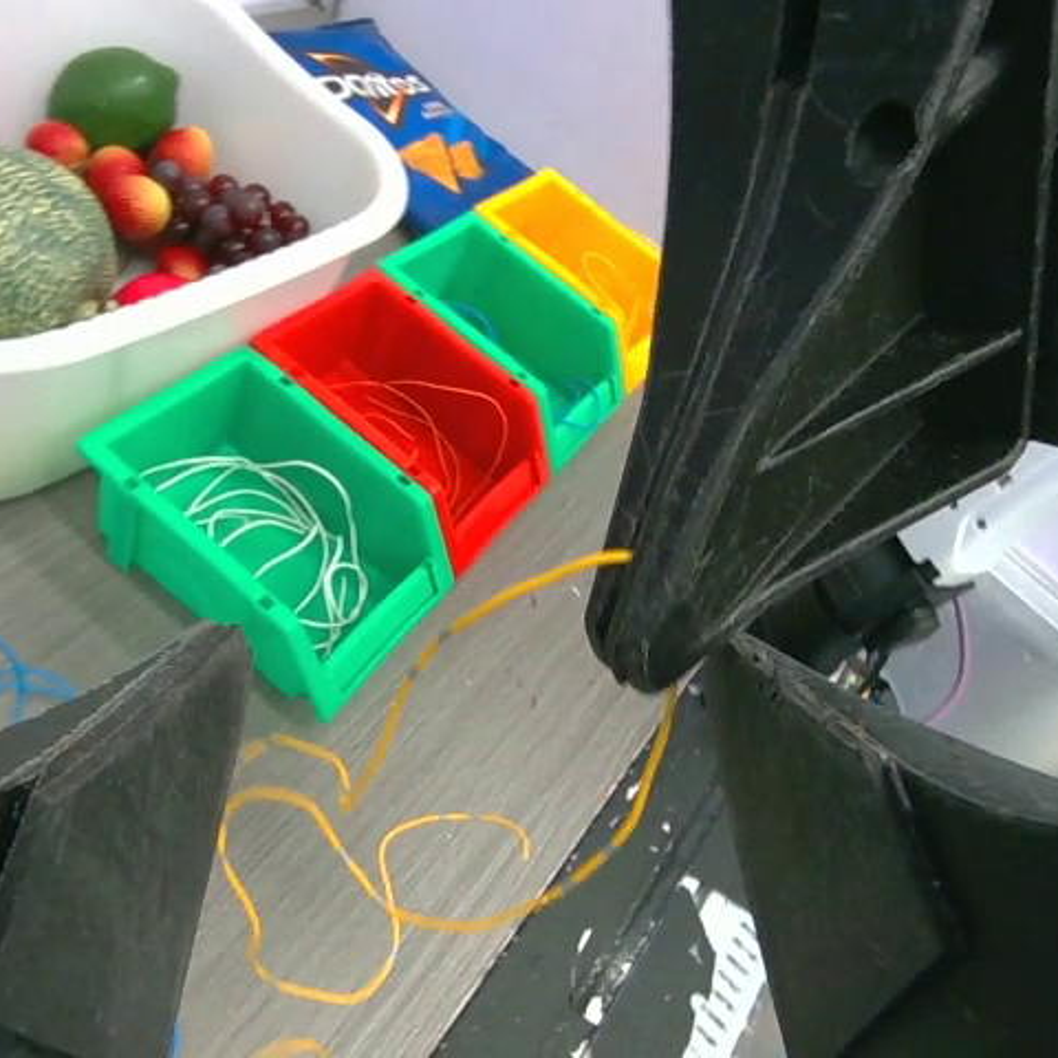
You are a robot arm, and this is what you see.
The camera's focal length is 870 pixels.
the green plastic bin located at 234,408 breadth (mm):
128
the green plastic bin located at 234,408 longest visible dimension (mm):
185
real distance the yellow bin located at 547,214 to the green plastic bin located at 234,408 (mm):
363
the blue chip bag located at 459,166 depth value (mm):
784
